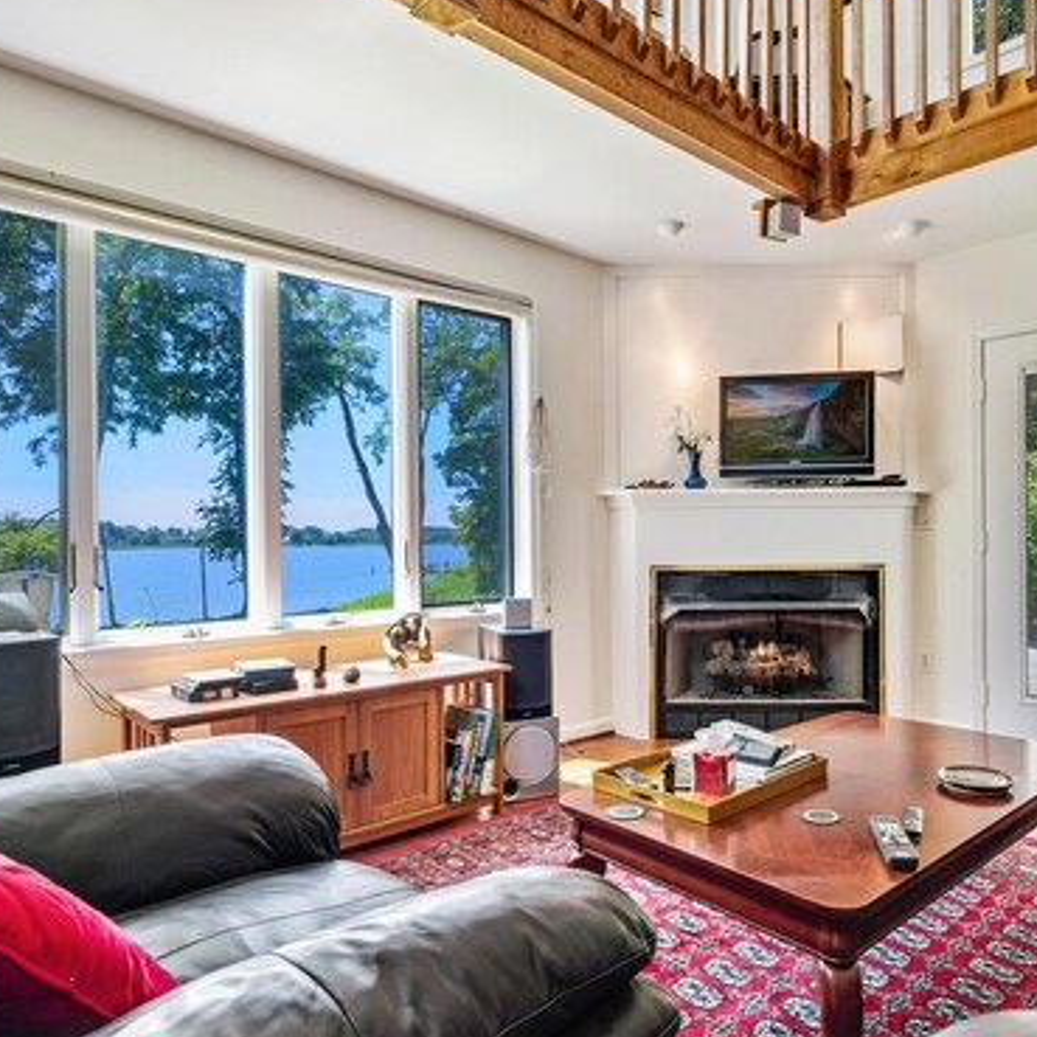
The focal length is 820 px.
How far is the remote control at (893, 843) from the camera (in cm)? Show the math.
Edges: (881, 815), (908, 872)
Real size across the view ≈ 12.2 cm
Apparent size = √((908 − 881)² + (872 − 815)²) = 63 px
Distance = focal length × real size ÷ apparent size = 820 × 12.2 ÷ 63 = 158.8 cm
